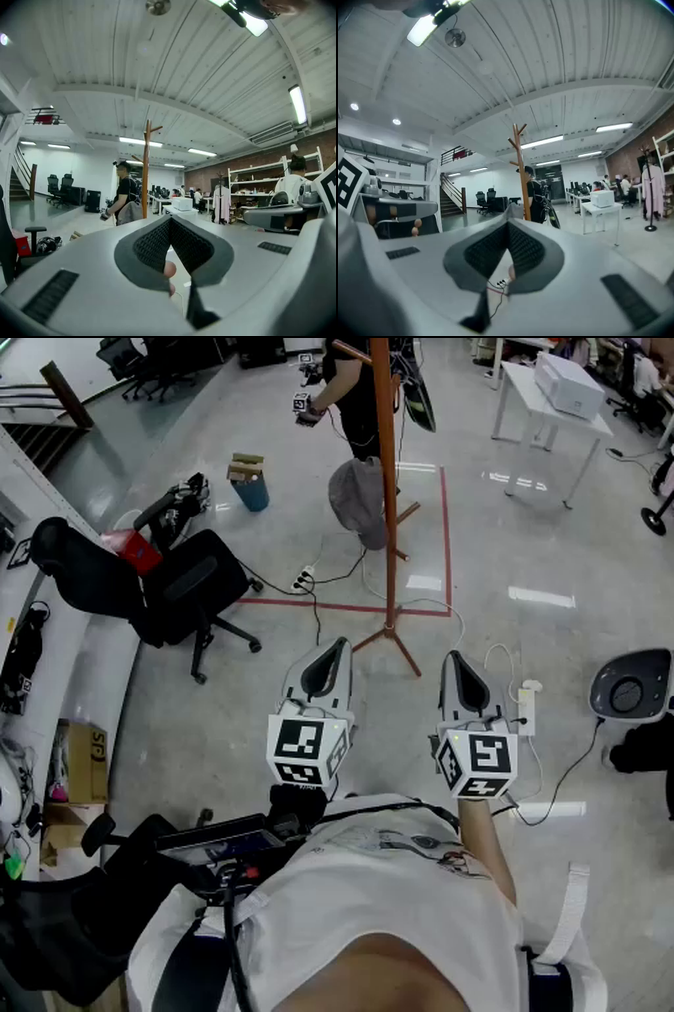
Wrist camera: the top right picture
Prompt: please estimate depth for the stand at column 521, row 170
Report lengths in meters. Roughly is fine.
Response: 0.59 m.

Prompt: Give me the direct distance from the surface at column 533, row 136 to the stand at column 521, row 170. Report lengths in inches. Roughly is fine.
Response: 107 in.

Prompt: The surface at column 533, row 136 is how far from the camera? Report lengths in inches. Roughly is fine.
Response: 117 in.

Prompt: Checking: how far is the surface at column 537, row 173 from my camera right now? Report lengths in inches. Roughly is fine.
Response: 202 in.

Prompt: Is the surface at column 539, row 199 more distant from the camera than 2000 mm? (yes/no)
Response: No.

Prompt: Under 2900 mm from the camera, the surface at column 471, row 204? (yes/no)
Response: No.

